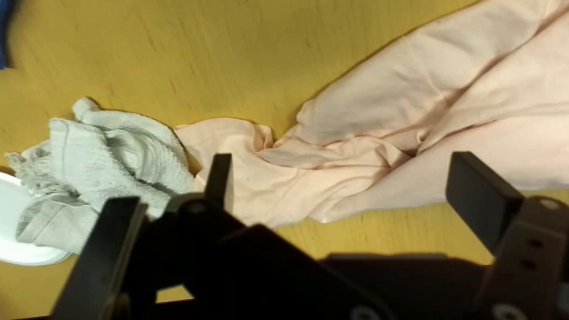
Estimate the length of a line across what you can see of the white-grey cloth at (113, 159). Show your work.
True size ≈ 15.3 cm
Endpoints: (36, 195), (173, 133)
Size in the image = sqrt((173 - 36)^2 + (195 - 133)^2) = 150 px
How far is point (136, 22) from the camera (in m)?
0.34
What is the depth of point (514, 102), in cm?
31.2
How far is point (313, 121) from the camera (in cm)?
35.1
